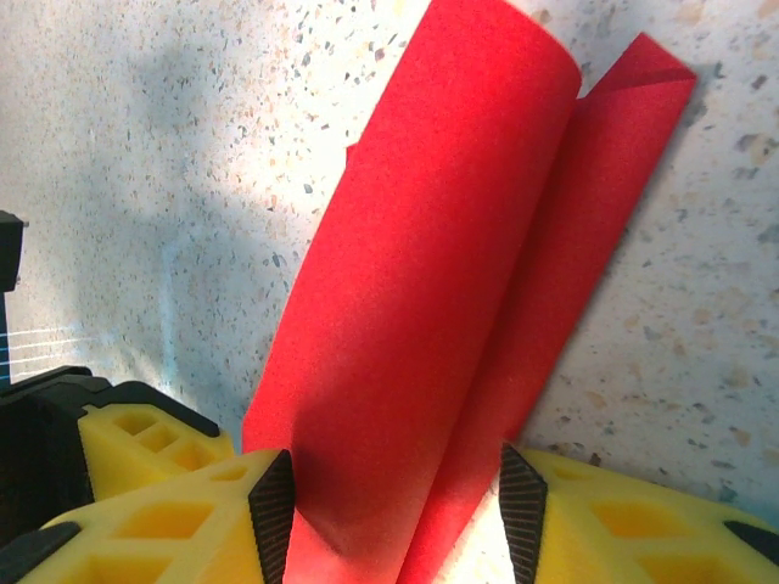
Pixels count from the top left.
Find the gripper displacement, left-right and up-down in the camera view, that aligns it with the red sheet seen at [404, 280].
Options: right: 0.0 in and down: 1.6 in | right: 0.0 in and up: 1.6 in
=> right: 0.0 in and up: 1.6 in
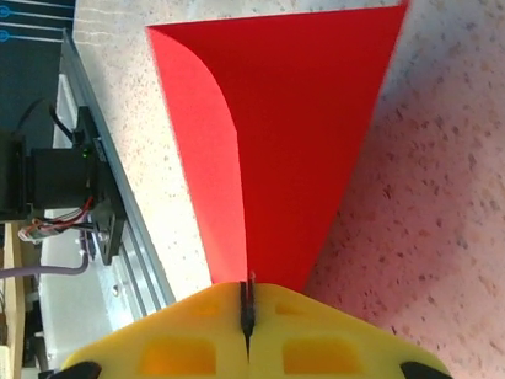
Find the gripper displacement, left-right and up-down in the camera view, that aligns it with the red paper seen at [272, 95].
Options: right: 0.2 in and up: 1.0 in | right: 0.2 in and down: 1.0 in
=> right: 0.2 in and up: 1.0 in
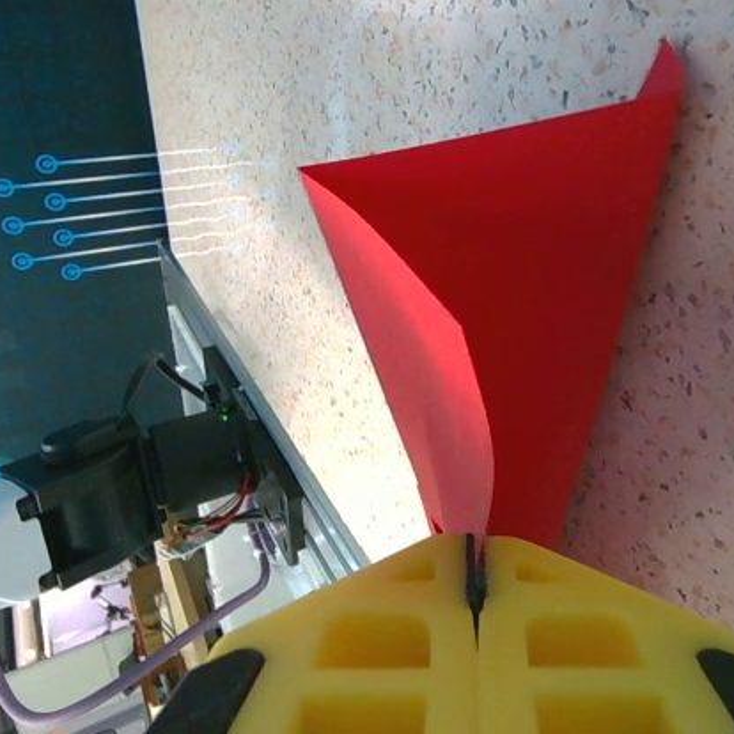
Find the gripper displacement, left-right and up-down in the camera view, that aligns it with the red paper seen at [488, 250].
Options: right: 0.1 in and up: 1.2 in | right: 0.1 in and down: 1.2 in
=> right: 0.1 in and up: 1.2 in
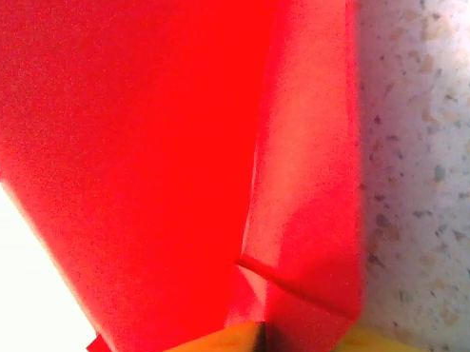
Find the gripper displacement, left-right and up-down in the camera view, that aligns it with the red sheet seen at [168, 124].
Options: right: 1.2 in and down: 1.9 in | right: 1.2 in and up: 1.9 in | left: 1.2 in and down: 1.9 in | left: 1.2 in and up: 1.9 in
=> left: 1.2 in and up: 1.9 in
